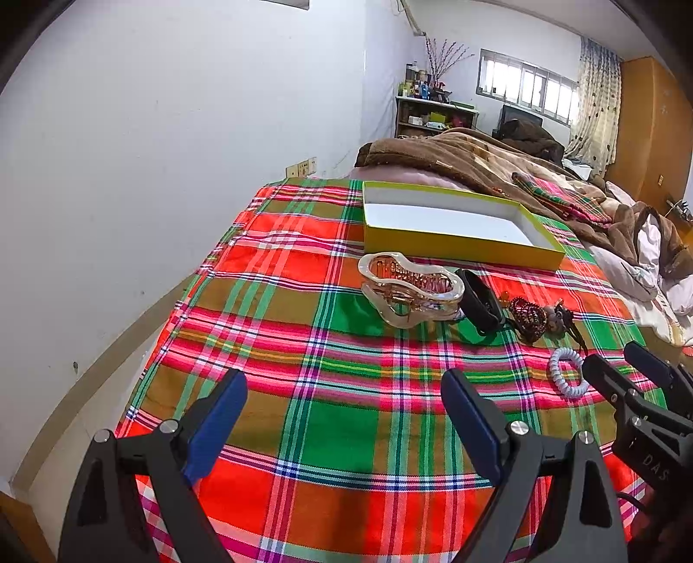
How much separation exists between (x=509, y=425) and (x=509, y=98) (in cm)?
294.5

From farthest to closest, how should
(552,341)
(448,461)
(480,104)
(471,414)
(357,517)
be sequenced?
1. (480,104)
2. (552,341)
3. (448,461)
4. (357,517)
5. (471,414)

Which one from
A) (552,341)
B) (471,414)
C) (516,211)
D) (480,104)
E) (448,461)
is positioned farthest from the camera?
(480,104)

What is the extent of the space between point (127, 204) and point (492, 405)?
36.09 inches

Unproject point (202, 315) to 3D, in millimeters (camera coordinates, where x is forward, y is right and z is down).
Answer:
(216, -126, 15)

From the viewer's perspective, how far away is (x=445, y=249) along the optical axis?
0.905 feet

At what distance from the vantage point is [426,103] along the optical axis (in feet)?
6.02

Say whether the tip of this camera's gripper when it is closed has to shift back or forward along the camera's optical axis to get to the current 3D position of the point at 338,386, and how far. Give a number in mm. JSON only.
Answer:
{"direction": "forward", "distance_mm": 43}

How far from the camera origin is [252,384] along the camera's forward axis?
171 mm

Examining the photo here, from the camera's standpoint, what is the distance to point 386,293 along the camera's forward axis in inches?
8.15

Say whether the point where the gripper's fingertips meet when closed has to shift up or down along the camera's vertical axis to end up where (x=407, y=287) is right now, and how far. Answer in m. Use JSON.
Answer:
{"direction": "up", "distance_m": 0.042}

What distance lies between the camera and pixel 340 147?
1.48 m

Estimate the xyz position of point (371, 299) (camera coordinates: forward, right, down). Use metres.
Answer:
(0.224, 0.024, 0.001)

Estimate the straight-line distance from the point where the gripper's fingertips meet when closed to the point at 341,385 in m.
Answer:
0.05

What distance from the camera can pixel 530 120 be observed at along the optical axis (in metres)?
1.59

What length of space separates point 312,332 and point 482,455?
0.528 ft

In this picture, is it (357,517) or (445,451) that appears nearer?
(357,517)

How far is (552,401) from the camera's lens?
5.98 inches

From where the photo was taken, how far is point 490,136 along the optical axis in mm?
1897

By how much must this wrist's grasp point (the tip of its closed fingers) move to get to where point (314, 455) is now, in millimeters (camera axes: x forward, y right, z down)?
(9, -17, 59)

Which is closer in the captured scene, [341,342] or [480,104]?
[341,342]

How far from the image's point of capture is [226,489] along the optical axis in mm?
117

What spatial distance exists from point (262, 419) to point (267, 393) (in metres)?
0.02

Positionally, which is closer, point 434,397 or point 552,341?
point 434,397

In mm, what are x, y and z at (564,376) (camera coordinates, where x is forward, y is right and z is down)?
(172, 202, 71)

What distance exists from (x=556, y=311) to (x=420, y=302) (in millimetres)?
168

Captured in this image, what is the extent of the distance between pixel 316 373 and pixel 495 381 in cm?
13.7
